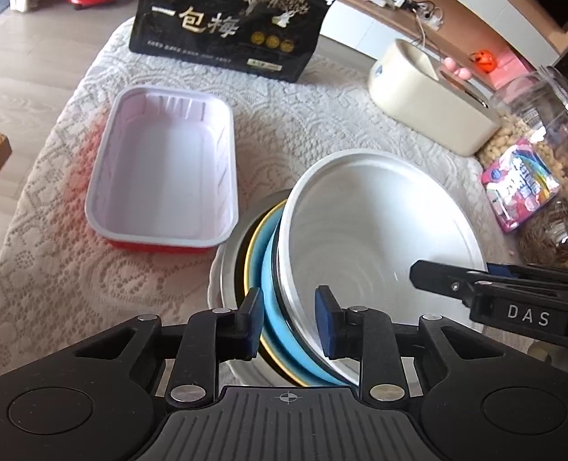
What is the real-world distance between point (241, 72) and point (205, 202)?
227mm

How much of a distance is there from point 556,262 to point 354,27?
152.7 centimetres

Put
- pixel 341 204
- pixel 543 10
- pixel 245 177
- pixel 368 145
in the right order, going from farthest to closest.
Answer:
pixel 543 10 → pixel 368 145 → pixel 245 177 → pixel 341 204

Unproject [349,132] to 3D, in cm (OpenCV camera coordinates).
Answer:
(9.2, -13.7, 45.1)

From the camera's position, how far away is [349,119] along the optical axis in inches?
18.53

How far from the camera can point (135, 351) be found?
7.4 centimetres

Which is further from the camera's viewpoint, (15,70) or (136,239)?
(15,70)

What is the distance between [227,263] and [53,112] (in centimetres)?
84.9

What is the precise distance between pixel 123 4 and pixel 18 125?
2.598ft

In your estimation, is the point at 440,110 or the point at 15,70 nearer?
the point at 440,110

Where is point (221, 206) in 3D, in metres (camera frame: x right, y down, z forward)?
(-0.053, -0.020, 0.284)

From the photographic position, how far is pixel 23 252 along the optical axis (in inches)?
8.17

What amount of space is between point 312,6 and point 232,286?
37.0 cm

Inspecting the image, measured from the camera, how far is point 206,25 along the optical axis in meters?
0.349

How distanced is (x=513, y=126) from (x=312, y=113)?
0.405 meters

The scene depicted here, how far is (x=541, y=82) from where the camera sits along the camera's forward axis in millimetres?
458

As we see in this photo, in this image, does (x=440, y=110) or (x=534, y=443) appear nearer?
(x=534, y=443)

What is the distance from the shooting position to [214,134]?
338mm

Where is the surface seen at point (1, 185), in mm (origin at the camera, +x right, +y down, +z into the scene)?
(-652, -93, 572)

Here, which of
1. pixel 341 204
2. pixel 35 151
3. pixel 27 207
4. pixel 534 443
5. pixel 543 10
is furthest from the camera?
pixel 543 10

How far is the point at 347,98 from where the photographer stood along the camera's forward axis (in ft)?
1.634

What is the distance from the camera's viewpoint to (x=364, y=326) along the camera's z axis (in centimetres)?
9.3

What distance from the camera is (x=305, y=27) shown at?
38.8 centimetres
